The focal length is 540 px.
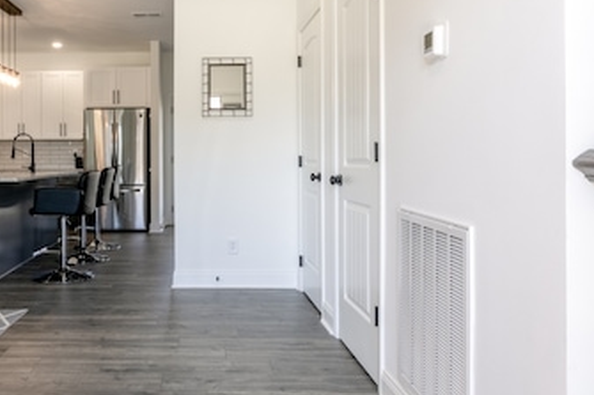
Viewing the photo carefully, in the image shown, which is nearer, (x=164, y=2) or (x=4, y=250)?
(x=4, y=250)

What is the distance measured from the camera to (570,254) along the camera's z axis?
129cm

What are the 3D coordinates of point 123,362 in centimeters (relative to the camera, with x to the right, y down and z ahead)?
(-89, 84, 267)

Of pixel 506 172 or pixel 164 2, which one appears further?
pixel 164 2

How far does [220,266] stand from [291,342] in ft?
4.45

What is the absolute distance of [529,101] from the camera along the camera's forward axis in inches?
55.3

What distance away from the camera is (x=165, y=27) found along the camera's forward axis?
654 cm

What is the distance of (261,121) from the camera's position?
4301 millimetres

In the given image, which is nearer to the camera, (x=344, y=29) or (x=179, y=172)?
(x=344, y=29)

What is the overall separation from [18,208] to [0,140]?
11.3ft

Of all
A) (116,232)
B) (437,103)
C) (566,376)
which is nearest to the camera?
(566,376)

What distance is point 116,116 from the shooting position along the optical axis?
754 centimetres

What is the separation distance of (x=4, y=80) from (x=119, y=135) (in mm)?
2241

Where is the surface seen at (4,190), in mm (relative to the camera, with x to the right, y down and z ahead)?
(-2595, -59, 4424)

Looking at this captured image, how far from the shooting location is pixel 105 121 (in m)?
7.53

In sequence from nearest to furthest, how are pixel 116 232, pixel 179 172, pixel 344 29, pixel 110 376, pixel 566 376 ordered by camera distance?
pixel 566 376, pixel 110 376, pixel 344 29, pixel 179 172, pixel 116 232

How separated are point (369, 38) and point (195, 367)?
1.77 meters

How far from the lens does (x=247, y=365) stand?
8.96ft

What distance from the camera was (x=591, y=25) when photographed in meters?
1.27

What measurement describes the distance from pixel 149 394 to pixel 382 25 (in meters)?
1.88

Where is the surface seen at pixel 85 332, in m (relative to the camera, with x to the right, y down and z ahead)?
(-1.27, 0.81, 3.10)

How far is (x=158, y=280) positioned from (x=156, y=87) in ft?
12.3

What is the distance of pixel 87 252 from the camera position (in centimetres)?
549
